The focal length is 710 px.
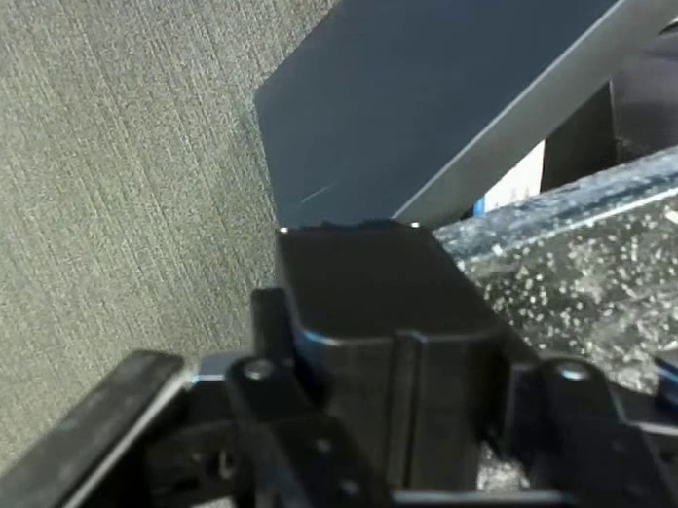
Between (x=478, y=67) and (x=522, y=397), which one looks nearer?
(x=522, y=397)

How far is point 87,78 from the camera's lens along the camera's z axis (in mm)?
1026

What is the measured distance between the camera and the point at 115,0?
996 millimetres

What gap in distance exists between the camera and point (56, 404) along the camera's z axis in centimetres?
119.3

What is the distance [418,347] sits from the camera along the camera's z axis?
0.135 meters

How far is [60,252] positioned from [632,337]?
39.63 inches

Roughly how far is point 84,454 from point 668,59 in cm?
61.1

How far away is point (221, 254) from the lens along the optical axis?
1140 millimetres

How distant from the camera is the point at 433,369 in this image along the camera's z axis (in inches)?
5.39

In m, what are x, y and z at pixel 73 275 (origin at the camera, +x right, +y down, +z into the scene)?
(-0.432, 0.035, 1.121)

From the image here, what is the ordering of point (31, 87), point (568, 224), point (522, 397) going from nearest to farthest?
point (522, 397) → point (568, 224) → point (31, 87)

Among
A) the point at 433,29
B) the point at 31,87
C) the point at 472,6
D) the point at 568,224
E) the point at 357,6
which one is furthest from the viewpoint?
the point at 31,87

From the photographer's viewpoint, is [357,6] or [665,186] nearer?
[665,186]

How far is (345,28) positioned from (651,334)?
1.829 ft

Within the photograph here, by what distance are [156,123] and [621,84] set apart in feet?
2.196

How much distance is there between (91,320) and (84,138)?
30.5 centimetres

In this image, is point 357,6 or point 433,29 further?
point 357,6

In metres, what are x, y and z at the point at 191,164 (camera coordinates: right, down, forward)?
(-0.228, -0.138, 1.087)

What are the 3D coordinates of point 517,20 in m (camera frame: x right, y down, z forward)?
(0.079, -0.105, 0.338)

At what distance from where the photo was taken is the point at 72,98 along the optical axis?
103.2 centimetres

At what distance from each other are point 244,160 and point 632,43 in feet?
2.827

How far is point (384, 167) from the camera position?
0.337m

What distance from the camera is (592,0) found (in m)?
0.288
